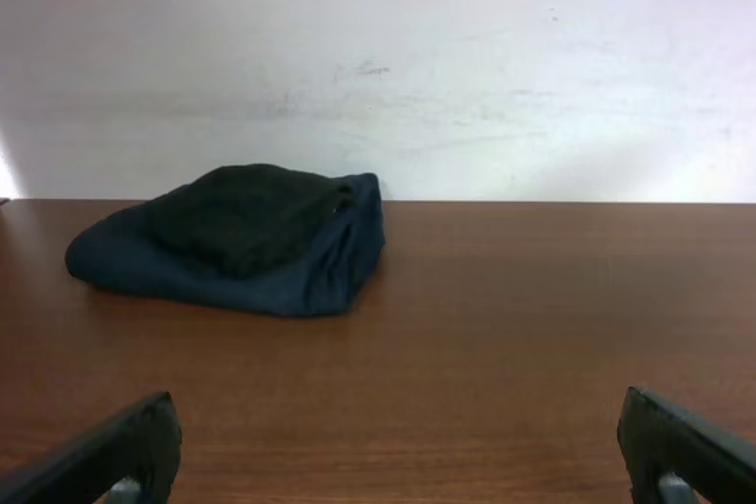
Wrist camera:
does the folded navy garment @ 290,290 fall within 20 centimeters of gripper tips
Answer: no
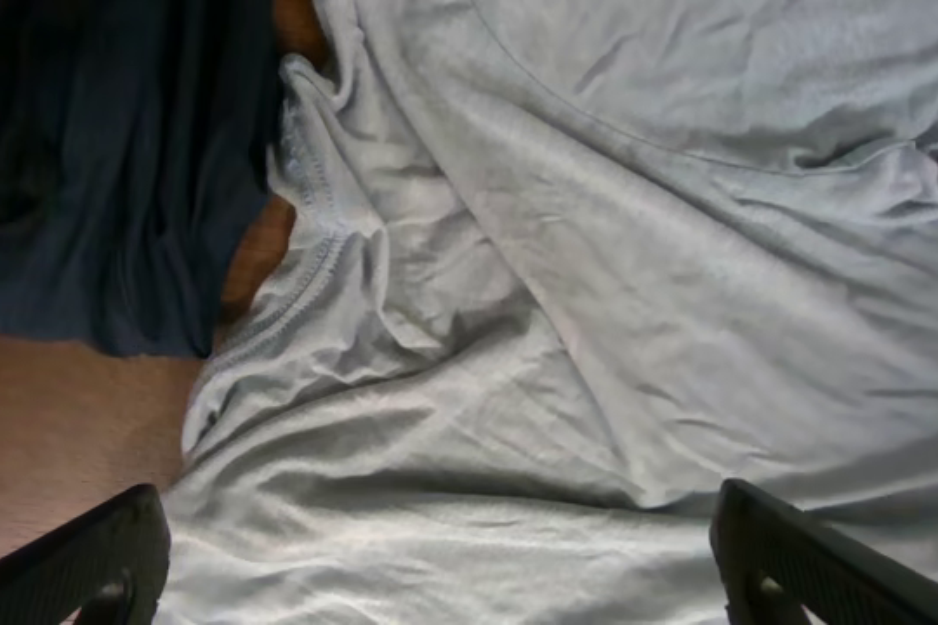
does the dark garment @ 46,174 fall within 8 centimeters of gripper tips
Answer: no
